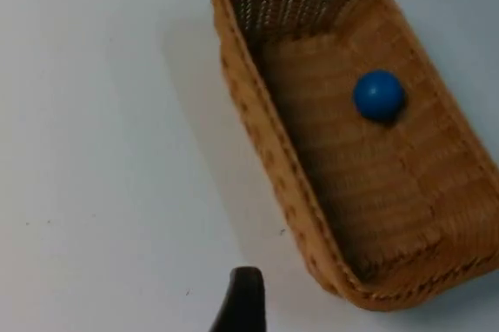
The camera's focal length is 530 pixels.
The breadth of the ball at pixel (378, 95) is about 4.6 cm.
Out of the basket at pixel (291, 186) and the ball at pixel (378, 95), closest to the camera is the basket.
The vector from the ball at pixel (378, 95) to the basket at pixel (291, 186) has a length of 14.8 cm.
